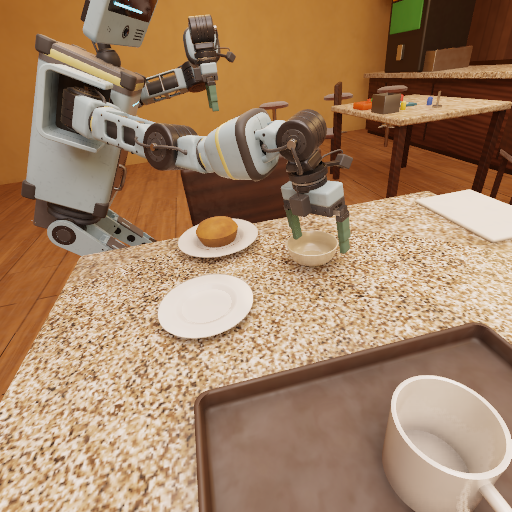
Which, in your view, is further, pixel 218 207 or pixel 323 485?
pixel 218 207

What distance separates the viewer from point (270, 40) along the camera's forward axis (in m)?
4.615

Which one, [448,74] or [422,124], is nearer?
[448,74]

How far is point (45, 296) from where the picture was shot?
203.8 centimetres

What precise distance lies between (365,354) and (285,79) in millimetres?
5432

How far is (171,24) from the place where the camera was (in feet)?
14.003

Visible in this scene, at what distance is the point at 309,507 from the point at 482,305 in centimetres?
42.4

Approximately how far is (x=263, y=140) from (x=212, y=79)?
0.558 m

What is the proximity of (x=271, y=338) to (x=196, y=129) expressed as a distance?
16.850ft

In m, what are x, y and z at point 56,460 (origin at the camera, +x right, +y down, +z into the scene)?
(-0.241, 0.247, 0.366)

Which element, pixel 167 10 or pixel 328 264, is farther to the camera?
pixel 167 10

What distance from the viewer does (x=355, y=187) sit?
10.336 ft

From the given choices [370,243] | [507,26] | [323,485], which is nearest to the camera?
[323,485]

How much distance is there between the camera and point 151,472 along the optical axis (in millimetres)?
344

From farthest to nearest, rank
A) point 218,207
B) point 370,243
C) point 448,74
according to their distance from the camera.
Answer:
point 448,74, point 218,207, point 370,243

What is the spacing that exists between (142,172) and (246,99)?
6.768ft

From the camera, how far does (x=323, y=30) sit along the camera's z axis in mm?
4698

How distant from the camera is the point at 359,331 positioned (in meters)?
0.489

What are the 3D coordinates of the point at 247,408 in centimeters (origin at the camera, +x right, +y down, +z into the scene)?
(-1.1, 19.7, 39.1)

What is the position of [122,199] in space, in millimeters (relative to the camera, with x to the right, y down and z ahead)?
(-1580, -669, 3585)

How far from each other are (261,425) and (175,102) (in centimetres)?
526.0

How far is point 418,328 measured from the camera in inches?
18.96

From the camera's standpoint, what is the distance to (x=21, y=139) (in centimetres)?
456.2
